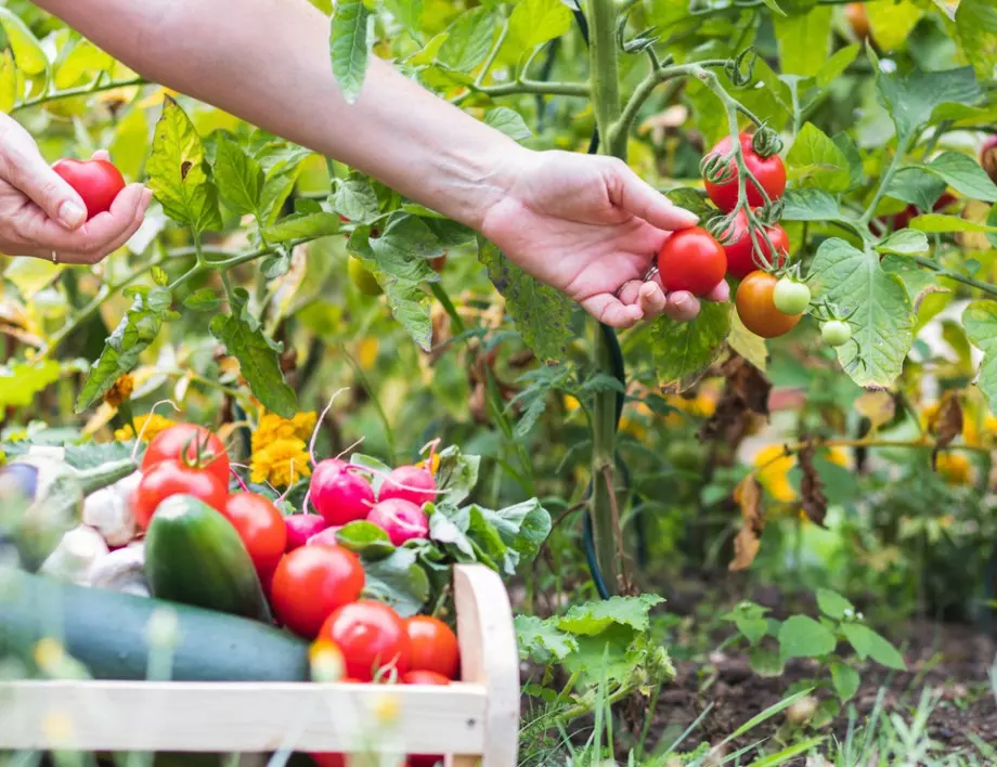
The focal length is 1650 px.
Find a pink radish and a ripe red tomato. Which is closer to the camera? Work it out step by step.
Pink radish: at (339, 493), depth ≈ 107.0 cm
Ripe red tomato: at (314, 586), depth ≈ 96.8 cm
Compare the depths: 96.8 < 107.0
Answer: ripe red tomato
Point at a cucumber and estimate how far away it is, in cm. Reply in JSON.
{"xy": [201, 560], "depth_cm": 94.7}
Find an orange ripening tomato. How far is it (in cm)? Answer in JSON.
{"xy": [762, 307], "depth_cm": 109.3}
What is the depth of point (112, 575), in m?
0.985
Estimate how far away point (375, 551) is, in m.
1.019
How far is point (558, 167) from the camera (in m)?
1.123
